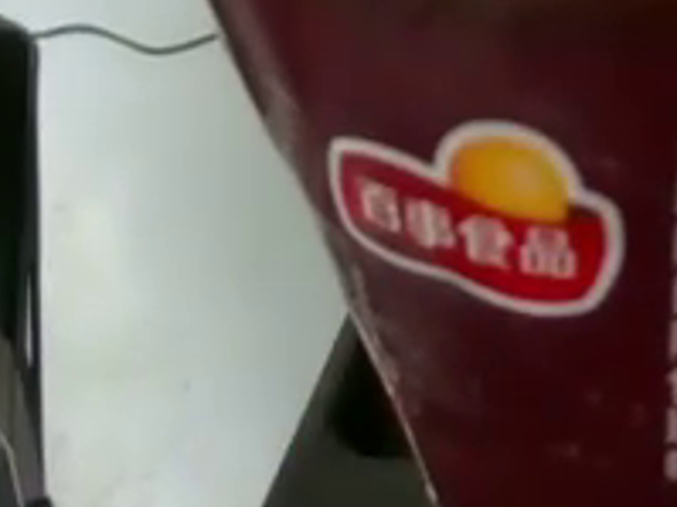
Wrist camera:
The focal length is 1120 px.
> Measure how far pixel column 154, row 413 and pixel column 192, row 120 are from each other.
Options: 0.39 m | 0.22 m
0.39 m
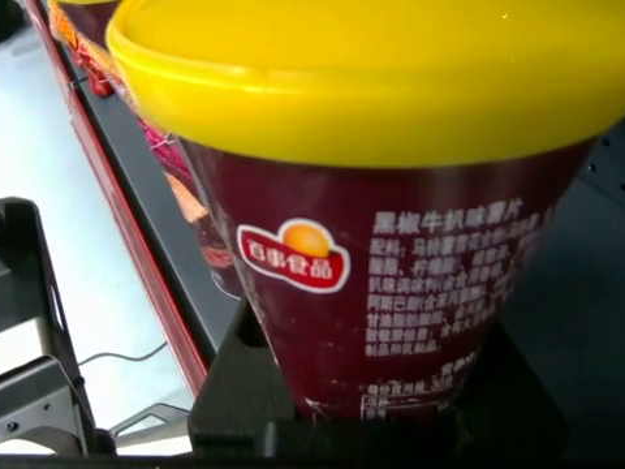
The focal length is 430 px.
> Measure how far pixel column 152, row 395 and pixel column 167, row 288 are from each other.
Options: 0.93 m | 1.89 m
0.93 m
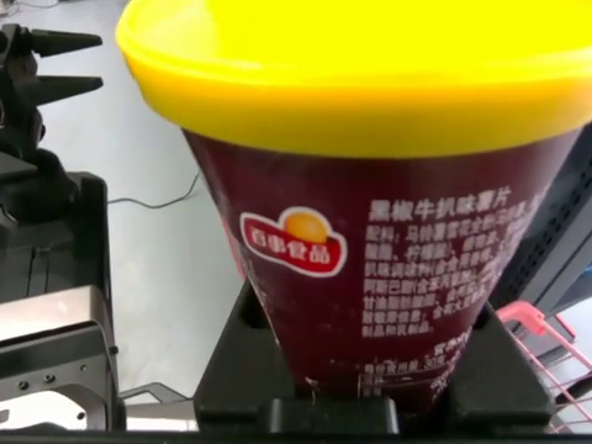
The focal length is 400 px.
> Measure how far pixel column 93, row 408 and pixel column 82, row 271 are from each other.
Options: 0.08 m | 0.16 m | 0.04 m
0.16 m
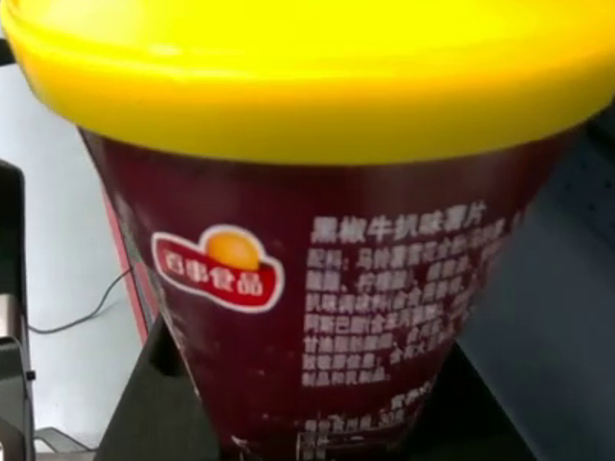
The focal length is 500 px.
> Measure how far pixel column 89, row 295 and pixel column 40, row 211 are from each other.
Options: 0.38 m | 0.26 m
0.38 m
